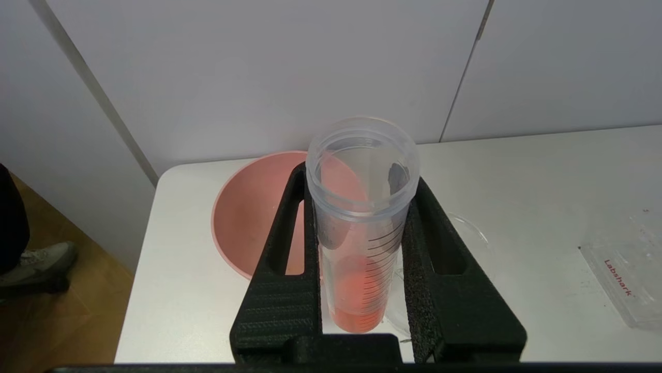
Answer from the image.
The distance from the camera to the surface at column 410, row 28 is 333 mm.
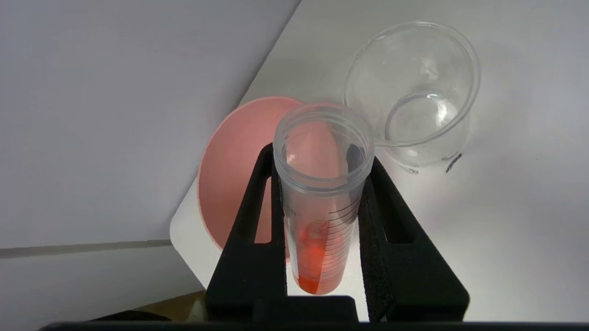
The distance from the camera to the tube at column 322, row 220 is 108 mm.
